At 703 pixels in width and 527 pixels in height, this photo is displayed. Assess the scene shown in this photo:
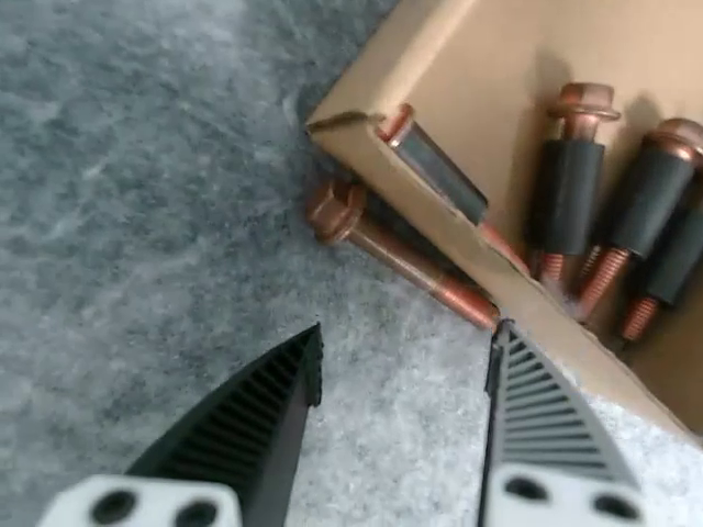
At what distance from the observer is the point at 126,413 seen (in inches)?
5.42

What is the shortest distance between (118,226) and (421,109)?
92mm

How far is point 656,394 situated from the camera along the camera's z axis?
170mm

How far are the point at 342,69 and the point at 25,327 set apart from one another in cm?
10.9

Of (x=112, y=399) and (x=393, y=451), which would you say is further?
(x=393, y=451)

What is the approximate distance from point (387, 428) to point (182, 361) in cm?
6.9

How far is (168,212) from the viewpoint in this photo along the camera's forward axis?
13.3 cm

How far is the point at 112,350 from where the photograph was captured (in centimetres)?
13.4

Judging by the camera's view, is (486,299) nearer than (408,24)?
No

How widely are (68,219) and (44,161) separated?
1.5 cm

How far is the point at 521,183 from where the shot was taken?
16.3cm

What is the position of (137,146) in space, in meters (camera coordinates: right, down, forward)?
(-0.055, -0.030, 0.129)

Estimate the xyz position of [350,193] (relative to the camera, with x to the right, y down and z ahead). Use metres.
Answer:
(0.000, -0.019, 0.135)

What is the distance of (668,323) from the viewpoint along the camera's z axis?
0.182 metres

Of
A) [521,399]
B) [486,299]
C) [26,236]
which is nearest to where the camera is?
[521,399]

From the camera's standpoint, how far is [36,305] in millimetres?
127

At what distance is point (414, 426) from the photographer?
167 millimetres

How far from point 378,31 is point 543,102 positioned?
61 mm

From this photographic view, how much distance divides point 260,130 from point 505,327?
83 millimetres

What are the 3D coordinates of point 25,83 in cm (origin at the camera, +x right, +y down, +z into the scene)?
(-7.9, -4.3, 11.9)

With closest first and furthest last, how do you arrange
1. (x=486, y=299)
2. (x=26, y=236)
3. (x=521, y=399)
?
(x=521, y=399), (x=26, y=236), (x=486, y=299)

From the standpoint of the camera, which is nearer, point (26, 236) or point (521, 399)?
point (521, 399)

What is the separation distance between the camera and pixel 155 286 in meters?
0.135
